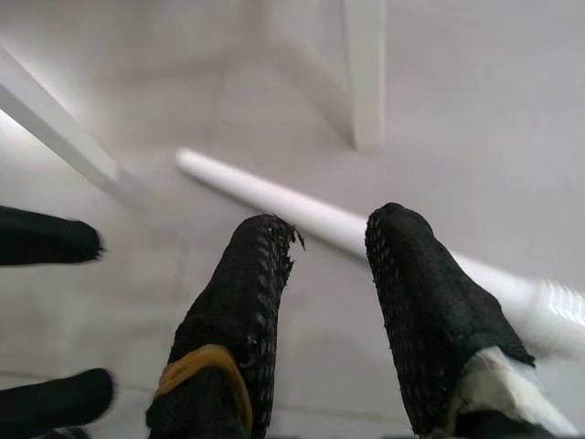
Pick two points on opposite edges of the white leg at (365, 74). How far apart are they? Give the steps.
Actual span ≈ 3.0 cm
Edge pixels: (350, 75), (384, 73)
Span in pixels = √((384 − 350)² + (75 − 73)²) = 34 px
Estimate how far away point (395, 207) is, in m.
0.092
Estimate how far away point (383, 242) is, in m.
0.085
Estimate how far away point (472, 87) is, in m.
0.400
